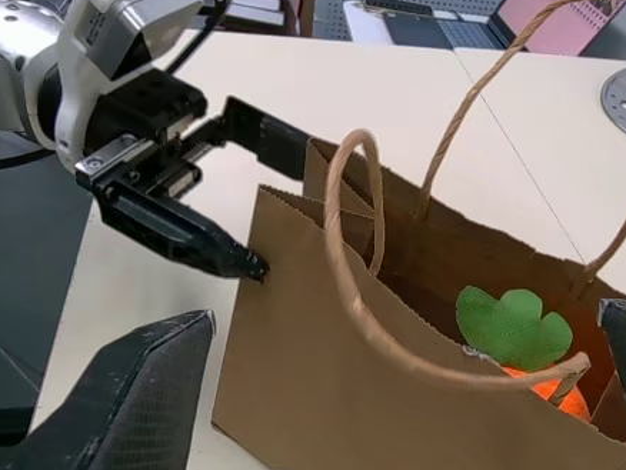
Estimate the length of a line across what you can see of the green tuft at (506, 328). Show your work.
Real size ≈ 5.1 cm
Opposite edges: (458, 326), (570, 332)
Apparent size = √((570 − 458)² + (332 − 326)²) = 112 px
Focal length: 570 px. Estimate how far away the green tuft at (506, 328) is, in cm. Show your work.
Depth = focal length × real size / apparent size = 570 × 5.1 / 112 = 26.0 cm
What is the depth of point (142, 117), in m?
0.23
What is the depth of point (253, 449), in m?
0.31
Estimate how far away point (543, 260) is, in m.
0.26
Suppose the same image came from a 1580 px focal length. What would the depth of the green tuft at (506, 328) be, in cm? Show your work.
Depth = focal length × real size / apparent size = 1580 × 5.1 / 112 = 71.9 cm
